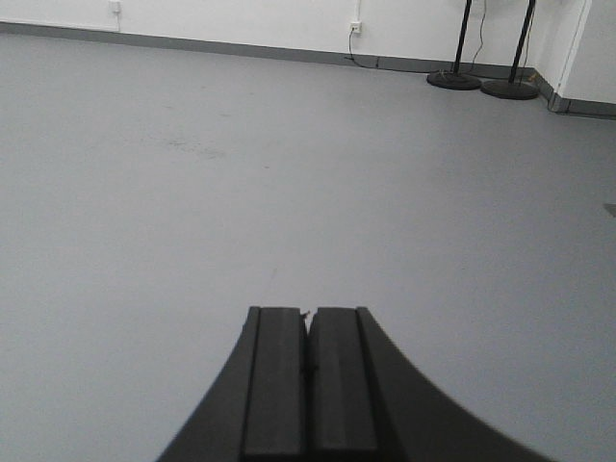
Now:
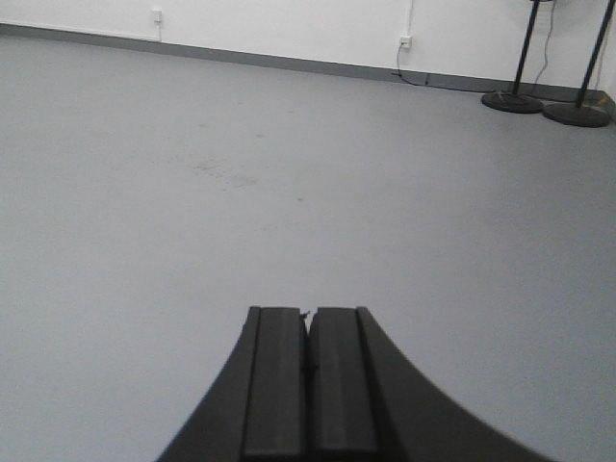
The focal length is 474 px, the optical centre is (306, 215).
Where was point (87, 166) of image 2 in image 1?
[63, 145]
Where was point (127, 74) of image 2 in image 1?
[89, 63]
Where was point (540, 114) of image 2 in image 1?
[478, 90]
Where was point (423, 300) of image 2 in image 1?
[378, 240]
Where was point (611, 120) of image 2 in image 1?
[540, 93]
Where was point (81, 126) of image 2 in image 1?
[52, 111]
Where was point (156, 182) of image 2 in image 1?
[132, 157]
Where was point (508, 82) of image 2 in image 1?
[449, 62]
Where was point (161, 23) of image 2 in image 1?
[120, 14]
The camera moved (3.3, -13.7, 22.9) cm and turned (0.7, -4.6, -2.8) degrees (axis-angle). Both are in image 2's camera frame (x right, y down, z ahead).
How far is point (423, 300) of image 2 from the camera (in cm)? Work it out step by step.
In image 1: (378, 240)
Lens distortion: small
With the camera's turn undone = (378, 240) rotated by (-0.7, 4.6, 2.8) degrees = (416, 251)
Shift in y = 251 - 300 = -49 px
Pixels from centre = 251 - 215 = 36 px
Depth = (focal length * move down - pixels from centre * move ahead) / shift = (474 * (-13.7) - 36 * 22.9) / (-49) = (-6493.8 - 824.4) / (-49) = -7318.2 / (-49) = 149.4 cm
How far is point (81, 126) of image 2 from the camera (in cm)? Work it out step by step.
In image 1: (52, 111)
Lens distortion: small
With the camera's turn undone = (52, 111) rotated by (-0.7, 4.6, 2.8) degrees = (105, 110)
Shift in x = 105 - 81 = 24 px
Pixels from centre = 105 - 306 = -201 px
Depth = (focal length * move right - pixels from centre * move ahead) / shift = (474 * 3.3 - (-201) * 22.9) / 24 = (1564.2 - (-4602.9)) / 24 = 6167.1 / 24 = 257.0 cm
